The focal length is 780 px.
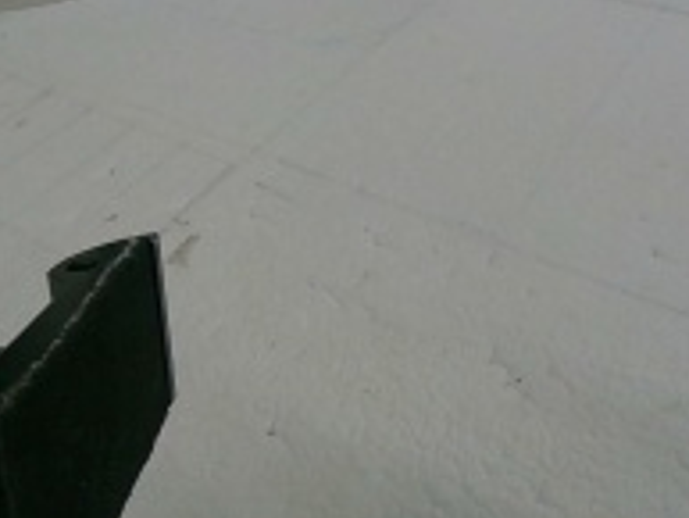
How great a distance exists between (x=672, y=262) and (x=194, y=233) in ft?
0.369

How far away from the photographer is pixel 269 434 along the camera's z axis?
0.494 ft

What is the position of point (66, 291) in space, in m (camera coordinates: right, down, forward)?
(-0.029, 0.003, 0.083)

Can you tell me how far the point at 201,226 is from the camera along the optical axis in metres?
0.195

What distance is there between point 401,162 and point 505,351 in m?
0.066

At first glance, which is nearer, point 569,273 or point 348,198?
point 569,273

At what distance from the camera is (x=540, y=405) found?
148 millimetres

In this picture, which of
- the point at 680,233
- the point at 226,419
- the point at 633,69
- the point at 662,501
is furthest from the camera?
the point at 633,69

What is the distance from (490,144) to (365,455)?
0.097 meters

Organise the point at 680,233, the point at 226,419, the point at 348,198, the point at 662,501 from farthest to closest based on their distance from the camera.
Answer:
the point at 348,198 → the point at 680,233 → the point at 226,419 → the point at 662,501

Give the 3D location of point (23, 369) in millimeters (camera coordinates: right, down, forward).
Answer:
(-28, 10, 69)

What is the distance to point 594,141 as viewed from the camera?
0.202m

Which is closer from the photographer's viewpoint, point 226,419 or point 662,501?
point 662,501

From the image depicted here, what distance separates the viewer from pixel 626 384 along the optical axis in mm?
149

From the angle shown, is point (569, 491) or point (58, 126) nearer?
point (569, 491)

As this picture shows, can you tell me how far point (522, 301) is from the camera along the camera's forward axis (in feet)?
0.545

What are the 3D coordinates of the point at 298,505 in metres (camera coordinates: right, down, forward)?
(-0.008, 0.044, 0.139)

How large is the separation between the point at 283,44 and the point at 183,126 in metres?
0.049

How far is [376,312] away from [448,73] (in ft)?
0.312

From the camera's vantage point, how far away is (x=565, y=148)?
20.1 centimetres

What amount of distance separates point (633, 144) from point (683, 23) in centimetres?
6.7

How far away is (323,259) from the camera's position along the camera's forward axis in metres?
0.182

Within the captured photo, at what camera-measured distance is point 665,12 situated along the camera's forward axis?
244mm
